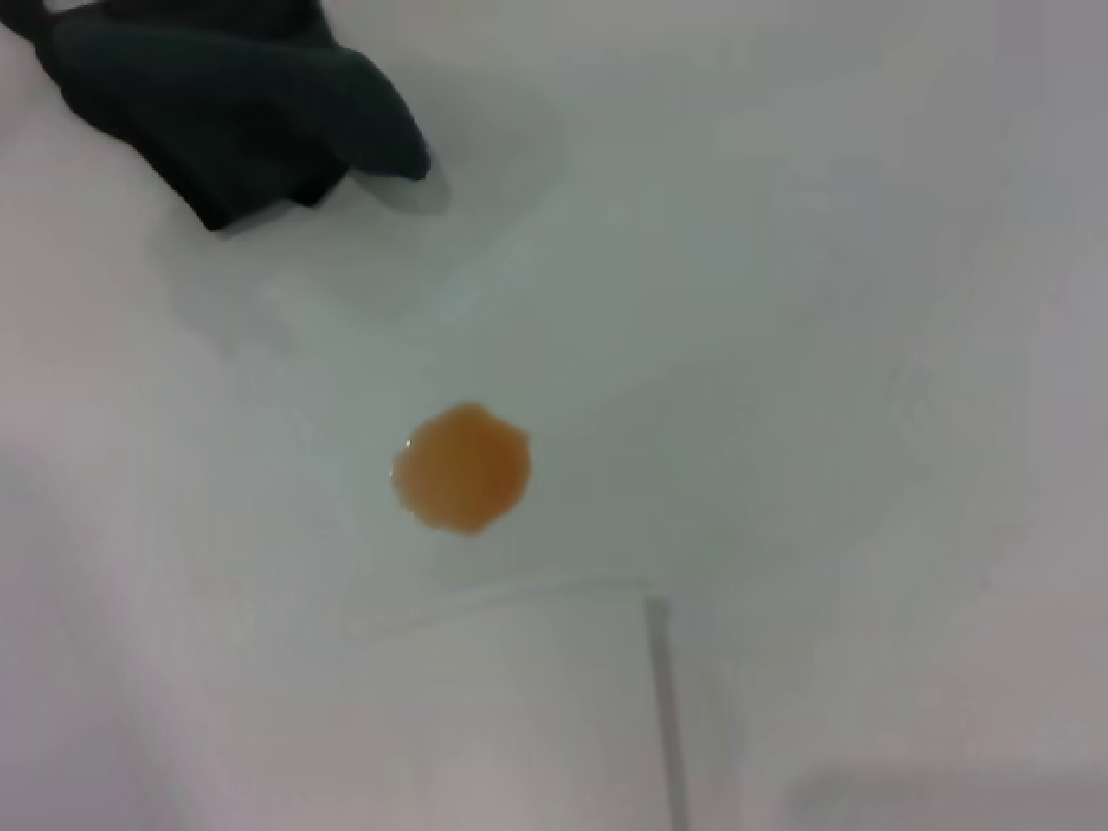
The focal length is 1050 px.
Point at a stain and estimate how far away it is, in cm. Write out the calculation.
Position in the image: (463, 470)
Endpoints: (424, 524), (501, 419)
Span in the image = sqrt((501 - 424)**2 + (524 - 419)**2) = 130 px
Physical span ~ 3.9 cm
Depth = focal length * physical span / span in the image = 1050 * 3.9 / 130 = 31.5 cm
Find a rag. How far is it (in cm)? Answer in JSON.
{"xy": [227, 96], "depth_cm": 32.8}
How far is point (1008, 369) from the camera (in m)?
0.34
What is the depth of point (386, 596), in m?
0.29
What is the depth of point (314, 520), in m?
0.30
